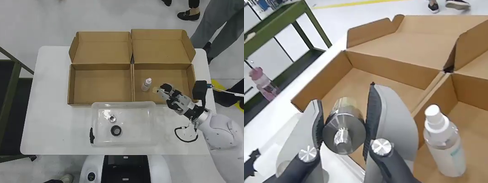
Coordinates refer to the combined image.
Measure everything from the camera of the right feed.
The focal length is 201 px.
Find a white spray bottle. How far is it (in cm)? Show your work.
Pixel: (444, 144)
Opposite edges: (428, 147), (459, 135)
Apparent size = sqrt((459 - 428)^2 + (147 - 135)^2) = 33 px
True size: about 3.8 cm
Depth = focal length * true size / apparent size = 201 * 3.8 / 33 = 23.1 cm
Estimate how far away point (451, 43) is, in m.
0.449
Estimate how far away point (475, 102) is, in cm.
31.8
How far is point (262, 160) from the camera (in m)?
0.405
